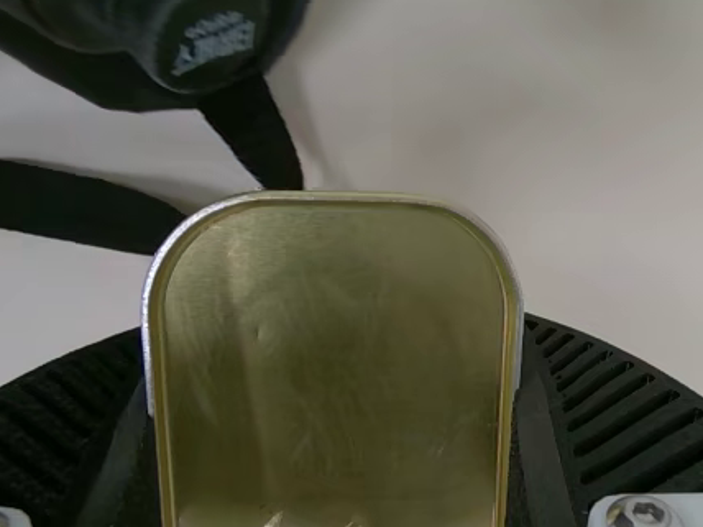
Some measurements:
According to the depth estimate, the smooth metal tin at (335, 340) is 9.6 cm from the camera.
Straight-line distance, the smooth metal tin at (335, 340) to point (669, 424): 4.7 cm.
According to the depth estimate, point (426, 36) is 24.8 cm from the camera.
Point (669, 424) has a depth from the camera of 8.0 cm.
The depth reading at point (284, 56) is 24.6 cm.
